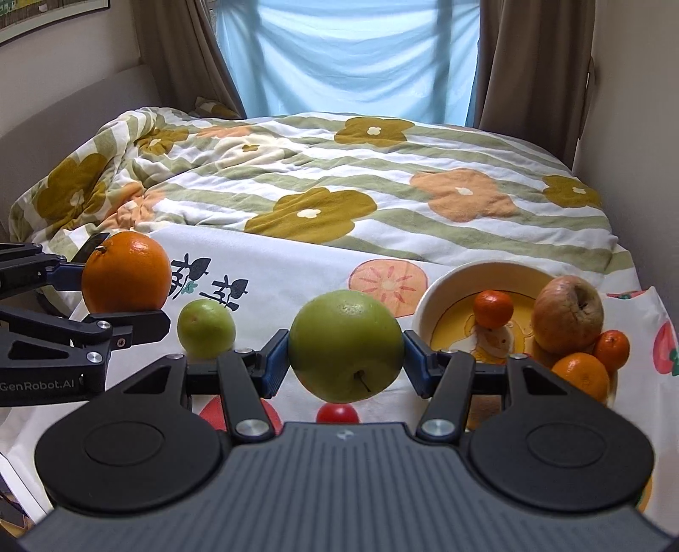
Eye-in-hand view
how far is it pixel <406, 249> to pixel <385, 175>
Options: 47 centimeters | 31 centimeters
31 centimeters
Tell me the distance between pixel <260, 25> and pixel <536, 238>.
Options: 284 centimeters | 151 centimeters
151 centimeters
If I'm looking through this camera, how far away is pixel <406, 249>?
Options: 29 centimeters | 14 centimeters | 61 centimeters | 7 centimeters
61 centimeters
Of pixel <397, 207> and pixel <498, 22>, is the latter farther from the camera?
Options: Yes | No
Yes
